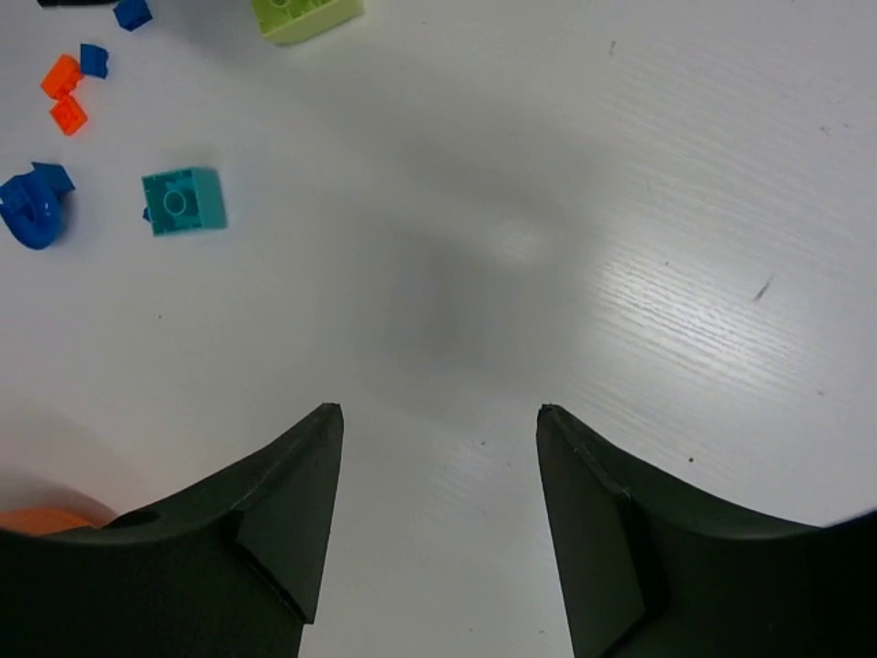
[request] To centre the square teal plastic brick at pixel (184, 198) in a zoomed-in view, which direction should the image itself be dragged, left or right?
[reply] right
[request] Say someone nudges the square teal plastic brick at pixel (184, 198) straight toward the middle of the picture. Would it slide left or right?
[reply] right
